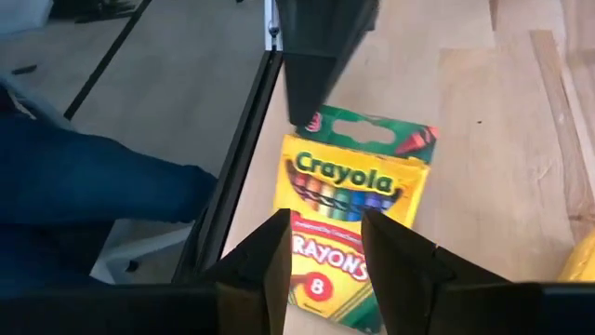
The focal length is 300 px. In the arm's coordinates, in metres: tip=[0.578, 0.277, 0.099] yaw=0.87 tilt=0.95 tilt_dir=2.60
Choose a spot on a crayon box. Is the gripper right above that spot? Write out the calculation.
Crayon box: pixel (351, 219)
Where the gripper would land: (346, 258)
Error right in the picture ≈ 0.005 m
Error up in the picture ≈ 0.014 m
Picture right, in the arm's axes = (cos(yaw), sin(yaw)) = (cos(0.87), sin(0.87)) = (0.645, 0.764)
Picture up, in the arm's axes = (-sin(yaw), cos(yaw)) = (-0.764, 0.645)
Move = error right × picture right + error up × picture up = 0.005 × (0.645, 0.764) + 0.014 × (-0.764, 0.645) = (-0.007, 0.013) m
Goal = tip + move = (0.578, 0.277) + (-0.007, 0.013) = (0.571, 0.290) m
Length of the move = √((-0.007)² + 0.013²) = 0.015 m
Lined up (within 0.02 m)? 0.015 < 0.02, so yes
